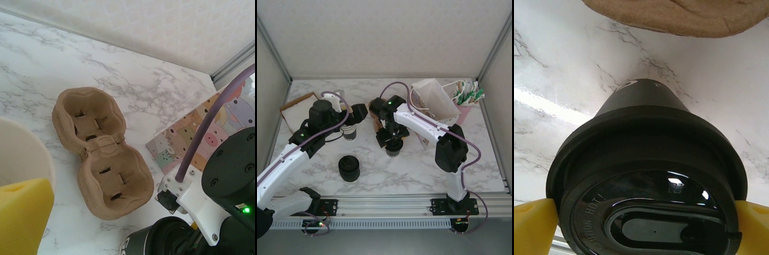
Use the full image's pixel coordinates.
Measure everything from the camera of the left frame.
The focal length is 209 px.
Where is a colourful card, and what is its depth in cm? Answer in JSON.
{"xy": [220, 127], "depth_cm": 34.4}
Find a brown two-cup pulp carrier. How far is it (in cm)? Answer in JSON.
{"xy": [100, 154], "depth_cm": 31.8}
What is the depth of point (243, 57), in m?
0.801
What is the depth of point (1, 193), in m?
0.076
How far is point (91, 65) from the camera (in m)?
0.493
